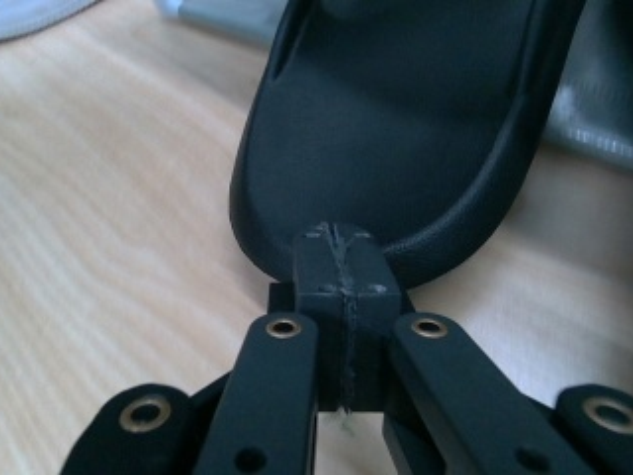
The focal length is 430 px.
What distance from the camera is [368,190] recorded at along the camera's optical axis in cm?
12.0

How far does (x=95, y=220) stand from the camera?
0.19 meters

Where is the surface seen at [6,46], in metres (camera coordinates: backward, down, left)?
(-0.308, -0.143, 0.232)

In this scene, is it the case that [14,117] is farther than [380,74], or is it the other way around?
[14,117]

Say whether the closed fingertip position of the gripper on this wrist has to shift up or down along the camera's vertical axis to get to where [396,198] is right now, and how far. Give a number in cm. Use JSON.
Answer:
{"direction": "up", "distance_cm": 1.9}

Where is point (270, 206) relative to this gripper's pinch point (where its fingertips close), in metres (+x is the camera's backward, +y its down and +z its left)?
(-0.017, -0.018, 0.017)

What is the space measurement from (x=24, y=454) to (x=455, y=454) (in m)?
0.15

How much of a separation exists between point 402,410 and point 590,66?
0.14 m

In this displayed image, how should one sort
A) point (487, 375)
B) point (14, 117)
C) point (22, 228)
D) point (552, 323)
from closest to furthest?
1. point (487, 375)
2. point (552, 323)
3. point (22, 228)
4. point (14, 117)

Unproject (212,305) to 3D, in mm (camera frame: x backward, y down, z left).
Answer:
(-149, 24, 37)

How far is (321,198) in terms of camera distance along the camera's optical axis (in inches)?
4.96

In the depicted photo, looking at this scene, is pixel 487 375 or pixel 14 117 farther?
pixel 14 117

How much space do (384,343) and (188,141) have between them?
0.15 m

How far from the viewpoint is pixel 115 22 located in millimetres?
284

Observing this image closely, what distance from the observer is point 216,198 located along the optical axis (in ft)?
0.58

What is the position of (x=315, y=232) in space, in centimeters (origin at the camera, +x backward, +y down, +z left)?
(-10.3, -0.1, 0.0)

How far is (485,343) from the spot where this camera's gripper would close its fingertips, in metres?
0.05

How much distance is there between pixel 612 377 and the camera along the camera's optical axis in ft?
0.37

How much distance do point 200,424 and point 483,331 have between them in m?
0.09

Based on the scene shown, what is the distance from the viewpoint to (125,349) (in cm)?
14.7

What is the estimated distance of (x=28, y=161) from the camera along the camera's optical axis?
0.22m

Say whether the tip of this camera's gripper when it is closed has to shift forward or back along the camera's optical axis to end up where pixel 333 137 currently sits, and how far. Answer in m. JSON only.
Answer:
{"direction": "forward", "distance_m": 0.032}

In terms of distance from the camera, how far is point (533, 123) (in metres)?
0.12

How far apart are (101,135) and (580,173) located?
0.21 meters

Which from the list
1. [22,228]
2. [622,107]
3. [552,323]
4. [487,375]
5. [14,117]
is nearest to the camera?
[487,375]
